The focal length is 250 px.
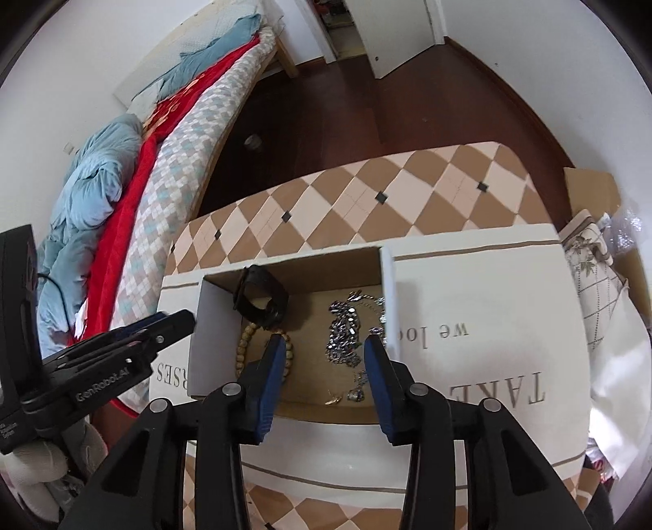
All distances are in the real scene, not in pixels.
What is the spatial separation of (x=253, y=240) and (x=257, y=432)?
0.937 ft

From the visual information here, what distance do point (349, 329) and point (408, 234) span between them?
0.112 metres

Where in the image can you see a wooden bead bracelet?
(244, 347)

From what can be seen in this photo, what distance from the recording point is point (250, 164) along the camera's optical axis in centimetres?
117.2

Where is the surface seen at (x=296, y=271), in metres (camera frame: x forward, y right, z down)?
(0.217, -0.024, -0.005)

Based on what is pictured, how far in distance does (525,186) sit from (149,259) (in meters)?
0.637

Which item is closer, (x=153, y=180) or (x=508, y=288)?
(x=508, y=288)

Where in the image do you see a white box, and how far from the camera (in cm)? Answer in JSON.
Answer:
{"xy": [489, 294], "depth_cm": 19.5}

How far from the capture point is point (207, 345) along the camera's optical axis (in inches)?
8.77

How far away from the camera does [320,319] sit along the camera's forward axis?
247 mm

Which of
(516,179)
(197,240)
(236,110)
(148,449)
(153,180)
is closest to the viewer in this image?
(148,449)

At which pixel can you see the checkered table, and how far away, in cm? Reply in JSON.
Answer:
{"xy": [367, 191], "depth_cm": 28.1}

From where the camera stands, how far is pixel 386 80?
1.085 metres

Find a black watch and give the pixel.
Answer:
(261, 297)

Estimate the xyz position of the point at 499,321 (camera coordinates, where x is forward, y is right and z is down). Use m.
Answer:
(0.183, 0.157, 0.039)

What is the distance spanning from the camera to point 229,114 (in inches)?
26.57

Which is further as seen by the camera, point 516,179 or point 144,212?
point 144,212

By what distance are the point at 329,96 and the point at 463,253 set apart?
141.7 cm

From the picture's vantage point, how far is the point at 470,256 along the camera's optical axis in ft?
0.700

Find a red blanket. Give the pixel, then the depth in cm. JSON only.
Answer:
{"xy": [133, 191], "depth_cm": 48.6}

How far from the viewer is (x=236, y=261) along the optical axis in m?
0.320

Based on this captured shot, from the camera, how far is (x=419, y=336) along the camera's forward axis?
0.681ft
